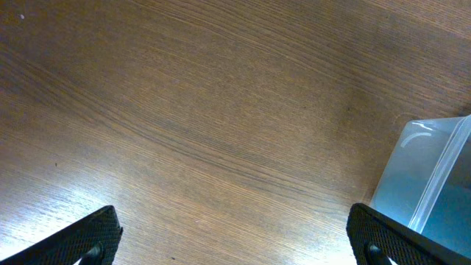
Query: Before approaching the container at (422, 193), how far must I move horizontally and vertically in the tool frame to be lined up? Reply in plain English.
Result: The gripper should go 16.5 cm to the right and 6.8 cm down.
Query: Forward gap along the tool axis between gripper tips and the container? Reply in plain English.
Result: 9.3 cm along the approach axis.
